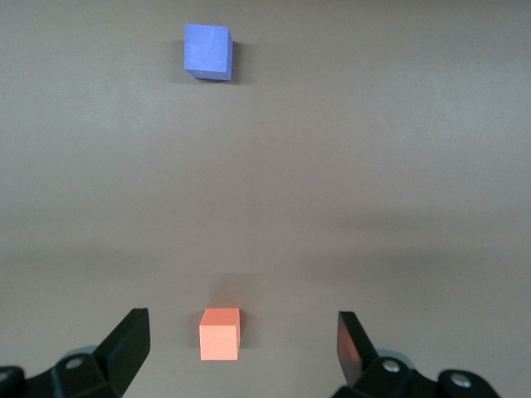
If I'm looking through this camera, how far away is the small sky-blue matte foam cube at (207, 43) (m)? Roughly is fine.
Looks like 0.45m.
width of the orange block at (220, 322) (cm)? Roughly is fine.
6cm, roughly.
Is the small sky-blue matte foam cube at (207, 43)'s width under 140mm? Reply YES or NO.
YES.
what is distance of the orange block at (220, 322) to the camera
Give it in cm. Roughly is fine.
It's 53cm away.
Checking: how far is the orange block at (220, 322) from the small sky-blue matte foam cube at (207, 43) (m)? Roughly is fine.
Roughly 0.43m in a straight line.
